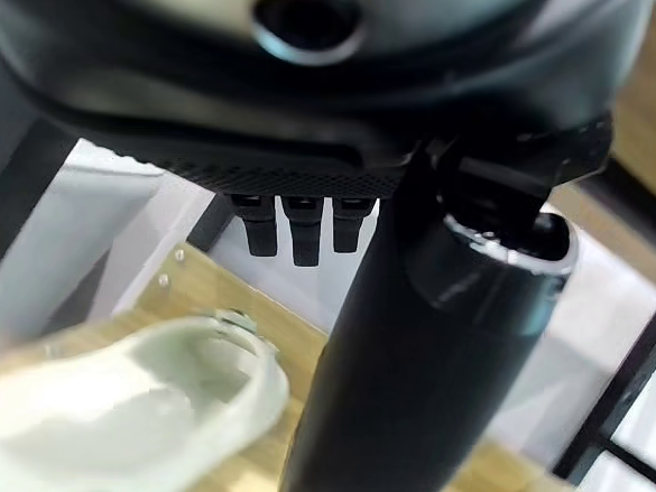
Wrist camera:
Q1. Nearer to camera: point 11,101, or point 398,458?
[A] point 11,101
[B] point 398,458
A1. [B] point 398,458

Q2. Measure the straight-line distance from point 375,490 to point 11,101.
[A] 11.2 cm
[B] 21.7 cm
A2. [B] 21.7 cm

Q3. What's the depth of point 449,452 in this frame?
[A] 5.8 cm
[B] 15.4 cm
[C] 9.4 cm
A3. [A] 5.8 cm

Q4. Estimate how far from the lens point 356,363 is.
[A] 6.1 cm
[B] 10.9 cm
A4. [A] 6.1 cm

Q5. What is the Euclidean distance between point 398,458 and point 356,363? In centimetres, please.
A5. 1.9 cm

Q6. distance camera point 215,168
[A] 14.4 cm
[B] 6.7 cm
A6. [B] 6.7 cm

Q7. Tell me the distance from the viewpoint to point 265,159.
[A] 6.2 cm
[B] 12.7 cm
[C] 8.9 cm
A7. [A] 6.2 cm

